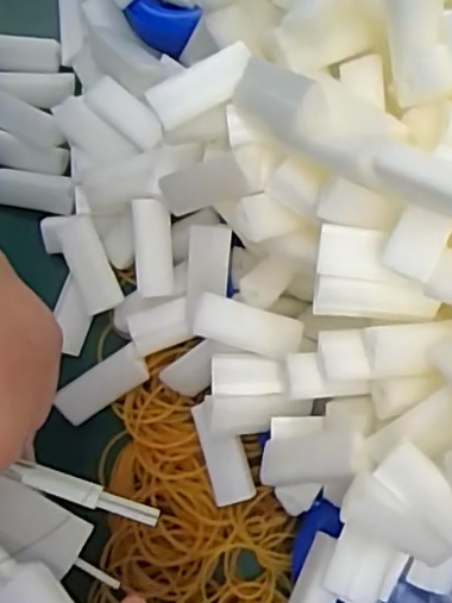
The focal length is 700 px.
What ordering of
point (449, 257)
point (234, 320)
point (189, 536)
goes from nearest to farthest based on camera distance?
point (449, 257) < point (234, 320) < point (189, 536)

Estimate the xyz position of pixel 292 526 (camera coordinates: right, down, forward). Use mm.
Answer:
(31, 102, 324)

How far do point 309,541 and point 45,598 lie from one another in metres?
0.12

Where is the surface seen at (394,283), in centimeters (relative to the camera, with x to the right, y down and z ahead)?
(6.0, -0.7, 24.4)

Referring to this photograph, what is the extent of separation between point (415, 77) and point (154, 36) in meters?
0.16

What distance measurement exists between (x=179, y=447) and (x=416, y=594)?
0.407 ft

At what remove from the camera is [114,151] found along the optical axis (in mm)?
334

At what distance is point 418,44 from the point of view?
0.734 feet

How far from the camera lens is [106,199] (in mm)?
333

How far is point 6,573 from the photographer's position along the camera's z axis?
0.22 m

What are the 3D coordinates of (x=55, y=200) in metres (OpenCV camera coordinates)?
(-0.088, -0.053, 0.366)

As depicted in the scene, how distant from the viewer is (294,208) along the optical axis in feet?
0.87

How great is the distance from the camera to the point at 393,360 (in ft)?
0.81

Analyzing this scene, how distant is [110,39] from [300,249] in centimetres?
15.4

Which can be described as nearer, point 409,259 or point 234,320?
point 409,259

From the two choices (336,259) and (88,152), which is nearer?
(336,259)

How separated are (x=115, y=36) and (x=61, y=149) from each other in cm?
6.6

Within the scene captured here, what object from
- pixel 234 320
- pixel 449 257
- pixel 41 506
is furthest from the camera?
pixel 234 320

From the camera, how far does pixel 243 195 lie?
26.8 cm

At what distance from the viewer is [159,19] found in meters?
0.34

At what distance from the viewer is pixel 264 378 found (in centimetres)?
29.8

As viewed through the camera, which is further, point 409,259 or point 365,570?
point 365,570

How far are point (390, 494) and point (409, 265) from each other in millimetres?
82
